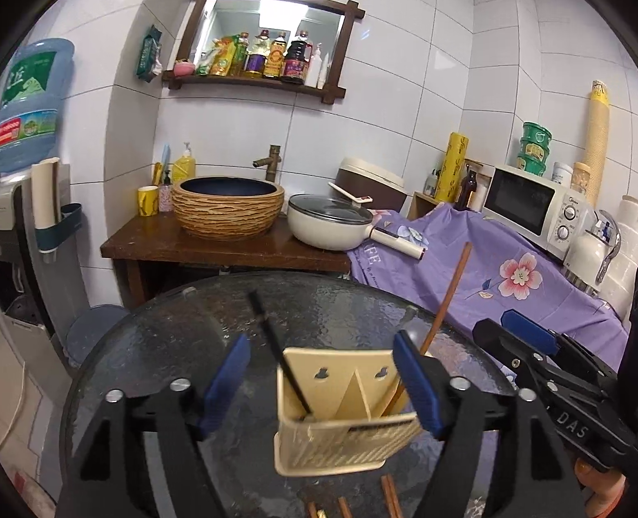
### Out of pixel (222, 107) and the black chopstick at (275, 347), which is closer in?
The black chopstick at (275, 347).

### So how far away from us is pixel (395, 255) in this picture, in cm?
Somewhere near 77.2 cm.

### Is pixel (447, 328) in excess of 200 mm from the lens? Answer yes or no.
Yes.

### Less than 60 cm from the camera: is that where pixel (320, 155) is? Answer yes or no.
No.

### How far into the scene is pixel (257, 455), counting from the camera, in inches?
That's 8.7 in.

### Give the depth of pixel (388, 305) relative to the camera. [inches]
That's 22.8 in.

